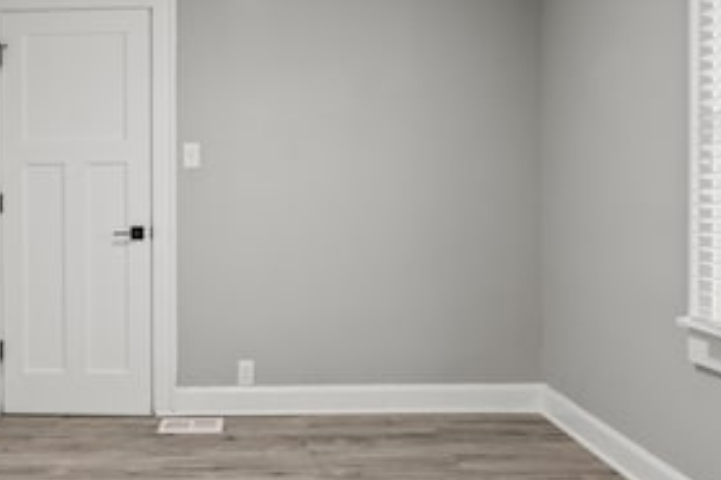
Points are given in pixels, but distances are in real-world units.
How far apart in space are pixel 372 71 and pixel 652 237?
1627 millimetres

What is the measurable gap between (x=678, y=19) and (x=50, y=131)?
2.80 metres

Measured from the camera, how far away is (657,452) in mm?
3252

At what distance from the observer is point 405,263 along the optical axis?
4333mm

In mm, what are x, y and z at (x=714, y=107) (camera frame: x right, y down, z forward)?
(1101, -420, 2850)

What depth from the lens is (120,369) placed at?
417 centimetres

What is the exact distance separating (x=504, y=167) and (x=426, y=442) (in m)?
1.42

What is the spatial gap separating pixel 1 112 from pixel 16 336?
1110 mm

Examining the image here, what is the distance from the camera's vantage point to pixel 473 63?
4336mm

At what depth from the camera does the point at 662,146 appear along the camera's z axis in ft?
10.5

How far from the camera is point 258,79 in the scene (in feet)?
13.8

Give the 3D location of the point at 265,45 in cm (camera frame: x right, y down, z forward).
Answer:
(-48, -96, 419)

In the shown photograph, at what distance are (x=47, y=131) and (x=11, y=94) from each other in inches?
9.9

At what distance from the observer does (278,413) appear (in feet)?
14.0

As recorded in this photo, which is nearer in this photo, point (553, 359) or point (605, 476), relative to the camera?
point (605, 476)

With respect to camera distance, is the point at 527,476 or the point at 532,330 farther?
the point at 532,330

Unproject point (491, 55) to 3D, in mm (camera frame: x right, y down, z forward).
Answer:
(635, -918, 4346)

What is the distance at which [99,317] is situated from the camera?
13.6 feet

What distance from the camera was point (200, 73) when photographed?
4.15 metres

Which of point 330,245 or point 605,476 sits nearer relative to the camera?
point 605,476

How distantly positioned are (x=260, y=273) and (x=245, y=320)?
246 mm
